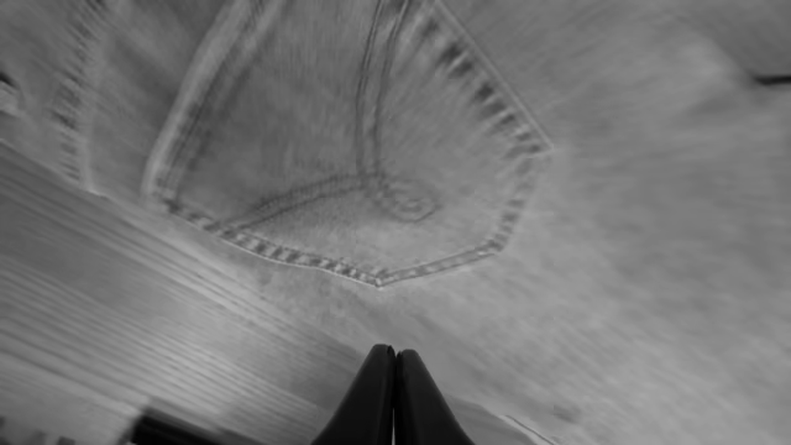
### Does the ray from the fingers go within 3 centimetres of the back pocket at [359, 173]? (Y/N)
Y.

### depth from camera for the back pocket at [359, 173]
Roughly 18.8 centimetres.

